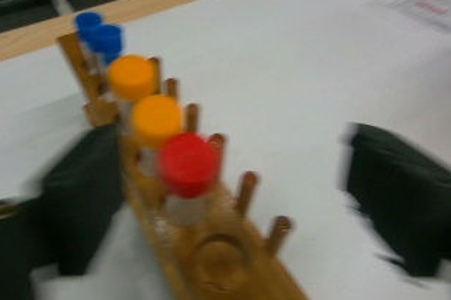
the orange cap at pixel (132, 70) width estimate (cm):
2.1
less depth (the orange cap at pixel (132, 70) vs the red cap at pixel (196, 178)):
red cap
